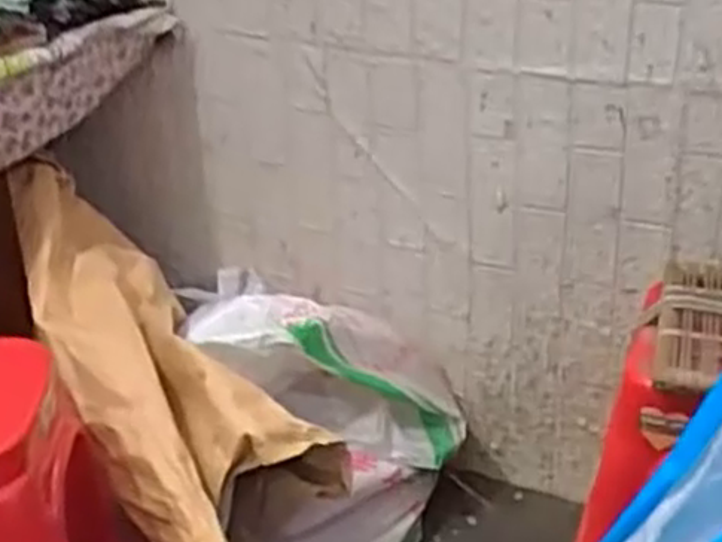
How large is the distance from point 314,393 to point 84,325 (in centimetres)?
33.8

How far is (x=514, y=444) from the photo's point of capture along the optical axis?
1674 mm

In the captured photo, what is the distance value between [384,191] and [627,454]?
24.74 inches

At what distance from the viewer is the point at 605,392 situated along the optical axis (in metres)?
1.541

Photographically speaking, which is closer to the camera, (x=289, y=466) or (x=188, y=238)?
(x=289, y=466)

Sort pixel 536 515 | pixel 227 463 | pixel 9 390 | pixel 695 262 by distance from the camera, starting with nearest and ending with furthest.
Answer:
pixel 9 390 → pixel 227 463 → pixel 695 262 → pixel 536 515

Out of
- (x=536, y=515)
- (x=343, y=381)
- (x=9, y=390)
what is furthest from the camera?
(x=536, y=515)

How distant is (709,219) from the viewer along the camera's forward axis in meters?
1.402

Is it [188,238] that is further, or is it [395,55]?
[188,238]

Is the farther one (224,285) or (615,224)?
(224,285)

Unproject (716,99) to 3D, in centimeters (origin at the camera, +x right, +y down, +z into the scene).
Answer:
(48.9, -23.7, 137.1)

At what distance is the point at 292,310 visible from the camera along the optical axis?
1.494 metres

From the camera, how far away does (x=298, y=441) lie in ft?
3.998

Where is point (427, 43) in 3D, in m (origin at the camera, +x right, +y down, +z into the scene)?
(0.093, -0.311, 1.407)

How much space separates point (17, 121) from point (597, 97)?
78.1cm

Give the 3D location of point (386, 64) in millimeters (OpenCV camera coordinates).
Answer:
(38, -293, 1467)

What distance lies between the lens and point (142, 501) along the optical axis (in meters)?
1.260

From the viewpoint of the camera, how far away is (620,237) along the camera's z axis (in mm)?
1460

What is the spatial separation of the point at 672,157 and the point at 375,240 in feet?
1.582

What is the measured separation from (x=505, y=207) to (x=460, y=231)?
0.089 m

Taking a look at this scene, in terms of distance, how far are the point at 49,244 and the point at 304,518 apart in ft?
1.712

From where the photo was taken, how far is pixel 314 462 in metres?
1.318

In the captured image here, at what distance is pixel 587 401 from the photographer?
1566 mm
